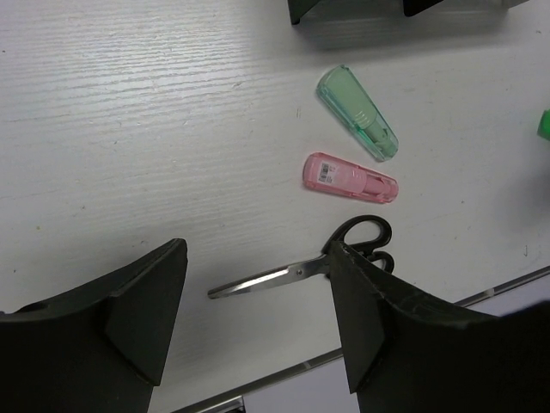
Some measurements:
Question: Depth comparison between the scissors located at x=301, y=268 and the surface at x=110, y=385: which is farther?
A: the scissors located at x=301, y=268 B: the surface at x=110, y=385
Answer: A

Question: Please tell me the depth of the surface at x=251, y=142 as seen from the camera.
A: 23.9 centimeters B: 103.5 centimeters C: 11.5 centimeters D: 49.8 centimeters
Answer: A

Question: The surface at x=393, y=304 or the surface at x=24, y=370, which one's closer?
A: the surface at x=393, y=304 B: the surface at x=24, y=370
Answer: B

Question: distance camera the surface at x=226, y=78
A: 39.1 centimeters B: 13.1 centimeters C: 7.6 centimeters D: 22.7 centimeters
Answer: D

